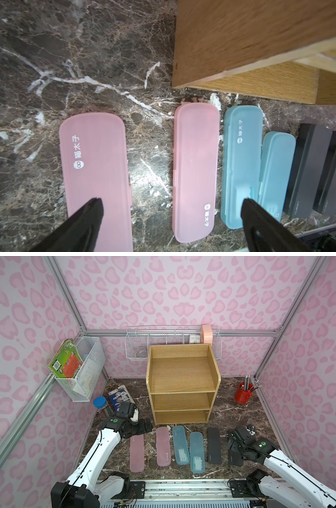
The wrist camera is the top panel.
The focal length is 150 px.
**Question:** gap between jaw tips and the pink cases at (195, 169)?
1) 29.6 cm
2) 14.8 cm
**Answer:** 2) 14.8 cm

